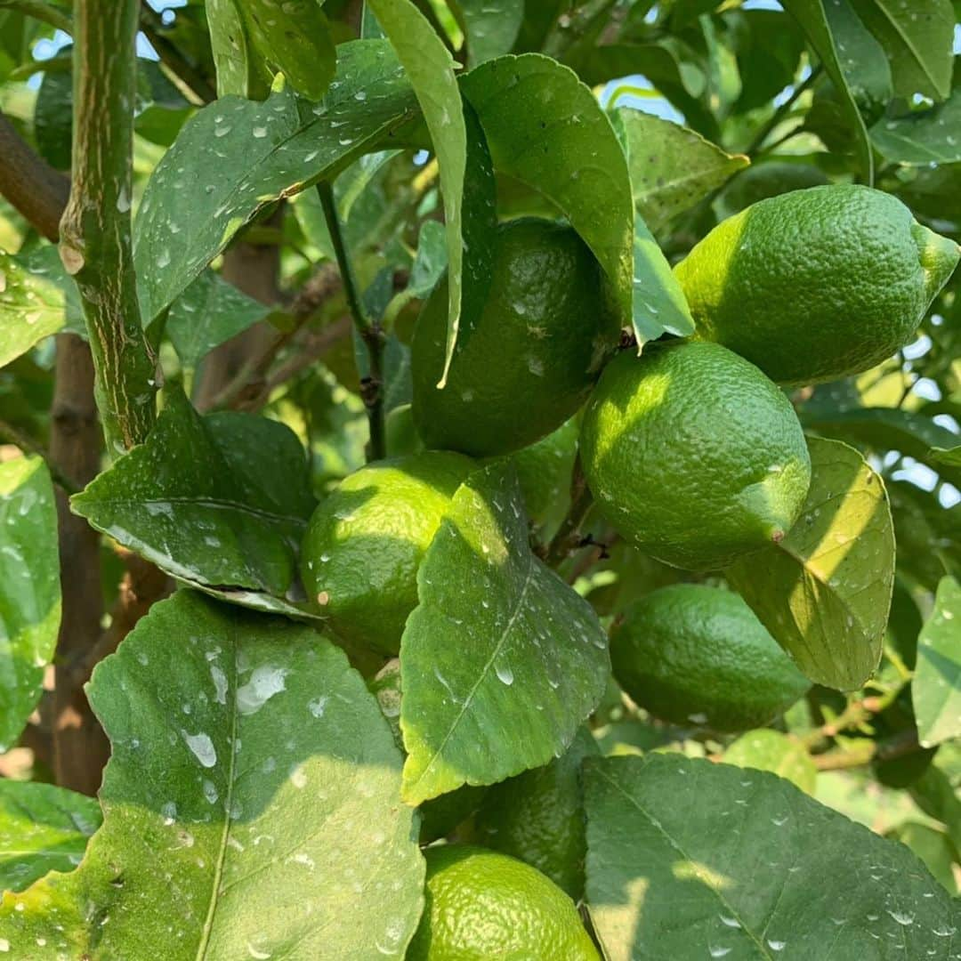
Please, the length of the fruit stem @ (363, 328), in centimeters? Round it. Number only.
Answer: 8
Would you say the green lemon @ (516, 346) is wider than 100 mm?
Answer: No
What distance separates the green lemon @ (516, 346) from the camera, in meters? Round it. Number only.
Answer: 0.43
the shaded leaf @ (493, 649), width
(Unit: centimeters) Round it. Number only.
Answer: 5
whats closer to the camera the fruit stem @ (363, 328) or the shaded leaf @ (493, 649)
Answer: shaded leaf
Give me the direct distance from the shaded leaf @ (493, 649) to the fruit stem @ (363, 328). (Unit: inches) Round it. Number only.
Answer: 5
